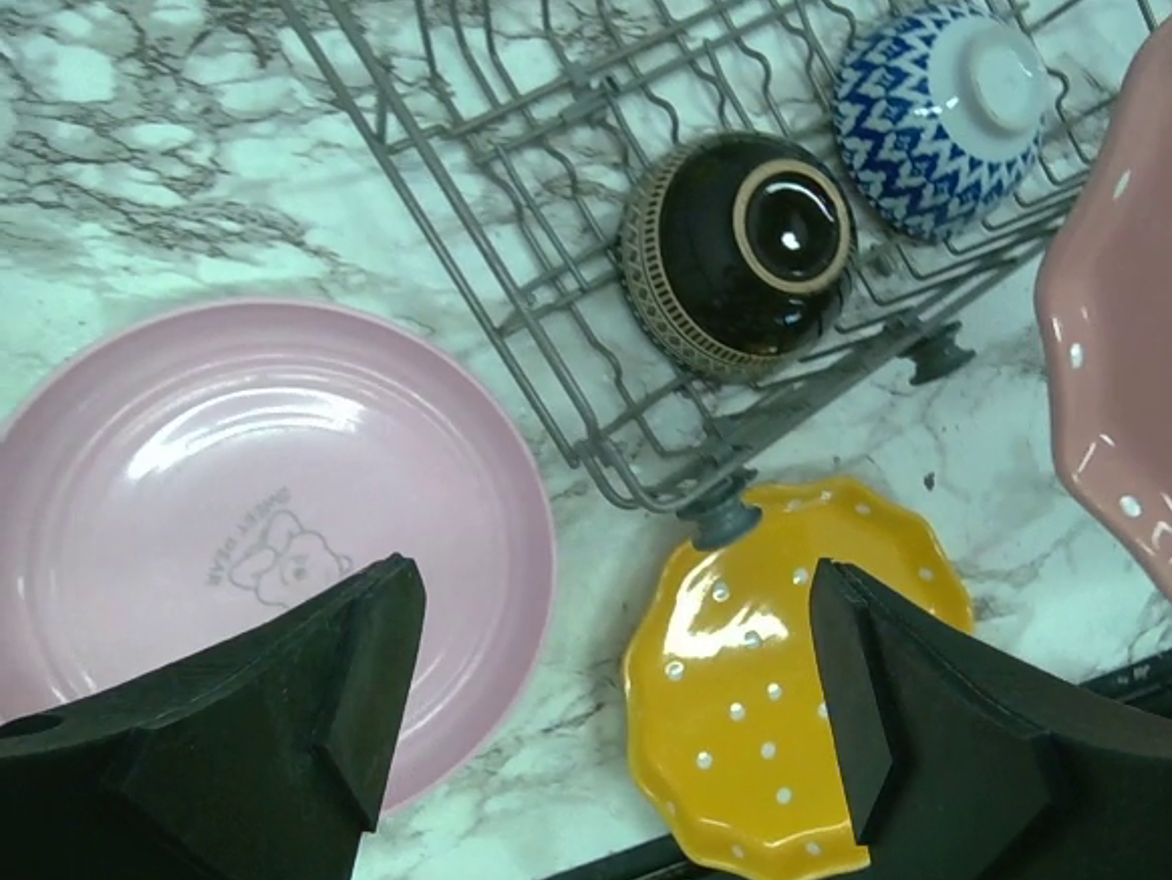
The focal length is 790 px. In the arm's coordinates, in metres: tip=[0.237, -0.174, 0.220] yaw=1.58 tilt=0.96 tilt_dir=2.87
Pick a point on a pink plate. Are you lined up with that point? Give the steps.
Pink plate: pixel (234, 452)
Going straight down, the gripper lands at: (468, 542)
Error right in the image ≈ -0.088 m
Error up in the image ≈ 0.036 m
Image right, in the arm's axes = (cos(yaw), sin(yaw)) = (cos(1.58), sin(1.58)) = (-0.009, 1.000)
Image up, in the arm's axes = (-sin(yaw), cos(yaw)) = (-1.000, -0.009)
Move = error right × image right + error up × image up = -0.088 × (-0.009, 1.000) + 0.036 × (-1.000, -0.009) = (-0.035, -0.088) m
New position = tip + move = (0.237, -0.174) + (-0.035, -0.088) = (0.202, -0.262) m
Distance to move = √((-0.035)² + (-0.088)²) = 0.095 m
Lined up (within 0.02 m)? 0.095 ≥ 0.02, so no
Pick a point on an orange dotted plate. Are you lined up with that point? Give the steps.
Orange dotted plate: pixel (731, 758)
Going straight down, the gripper lands at: (468, 542)
Error right in the image ≈ 0.126 m
Error up in the image ≈ -0.106 m
Image right, in the arm's axes = (cos(yaw), sin(yaw)) = (cos(1.58), sin(1.58)) = (-0.009, 1.000)
Image up, in the arm's axes = (-sin(yaw), cos(yaw)) = (-1.000, -0.009)
Move = error right × image right + error up × image up = 0.126 × (-0.009, 1.000) + (-0.106) × (-1.000, -0.009) = (0.105, 0.127) m
New position = tip + move = (0.237, -0.174) + (0.105, 0.127) = (0.342, -0.047) m
Distance to move = √(0.105² + 0.127²) = 0.165 m
Lined up (within 0.02 m)? 0.165 ≥ 0.02, so no
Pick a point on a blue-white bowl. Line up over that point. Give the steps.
Blue-white bowl: pixel (941, 93)
Going straight down, the gripper lands at: (468, 542)
Error right in the image ≈ 0.204 m
Error up in the image ≈ 0.203 m
Image right, in the arm's axes = (cos(yaw), sin(yaw)) = (cos(1.58), sin(1.58)) = (-0.009, 1.000)
Image up, in the arm's axes = (-sin(yaw), cos(yaw)) = (-1.000, -0.009)
Move = error right × image right + error up × image up = 0.204 × (-0.009, 1.000) + 0.203 × (-1.000, -0.009) = (-0.205, 0.202) m
New position = tip + move = (0.237, -0.174) + (-0.205, 0.202) = (0.032, 0.028) m
Distance to move = √((-0.205)² + 0.202²) = 0.288 m
Already lined up (within 0.02 m)? 0.288 ≥ 0.02, so no
